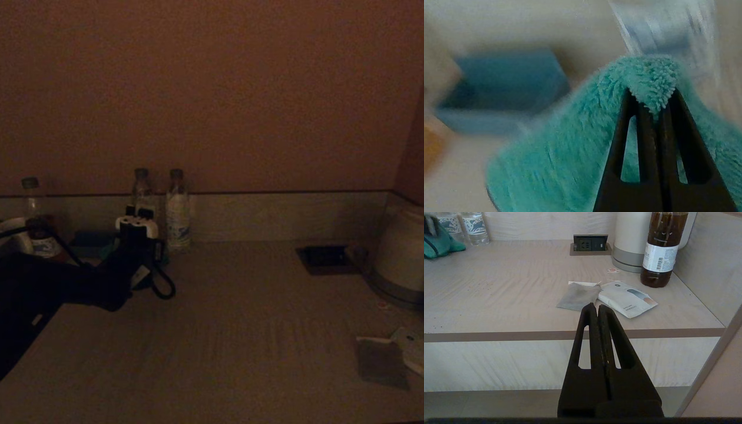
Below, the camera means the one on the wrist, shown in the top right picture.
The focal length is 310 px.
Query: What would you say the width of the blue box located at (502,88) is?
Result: 6.7 centimeters.
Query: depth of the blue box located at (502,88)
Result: 28.0 centimeters.
